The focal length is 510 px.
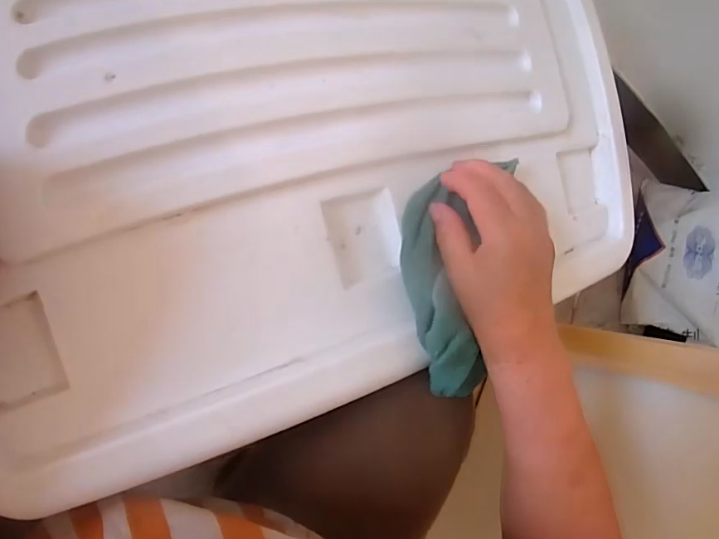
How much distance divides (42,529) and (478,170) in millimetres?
371

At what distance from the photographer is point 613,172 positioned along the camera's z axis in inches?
16.95

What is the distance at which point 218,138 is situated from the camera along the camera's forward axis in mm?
279

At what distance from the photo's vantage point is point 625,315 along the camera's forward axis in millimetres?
1016

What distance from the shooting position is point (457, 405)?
0.369 meters

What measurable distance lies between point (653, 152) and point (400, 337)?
0.982 metres

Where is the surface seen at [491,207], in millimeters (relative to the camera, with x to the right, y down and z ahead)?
(80, -38, 303)

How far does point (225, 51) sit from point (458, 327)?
0.711 ft

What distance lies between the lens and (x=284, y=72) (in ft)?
0.968

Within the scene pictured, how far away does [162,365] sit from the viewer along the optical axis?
0.266 meters

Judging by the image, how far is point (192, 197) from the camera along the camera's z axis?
274mm

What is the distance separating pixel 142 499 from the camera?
0.261m

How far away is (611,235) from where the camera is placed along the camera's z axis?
438 millimetres

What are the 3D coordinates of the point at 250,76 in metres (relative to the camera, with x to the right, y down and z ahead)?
(-0.065, -0.115, 0.284)

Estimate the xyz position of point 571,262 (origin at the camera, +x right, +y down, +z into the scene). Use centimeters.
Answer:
(18.1, -0.8, 41.1)
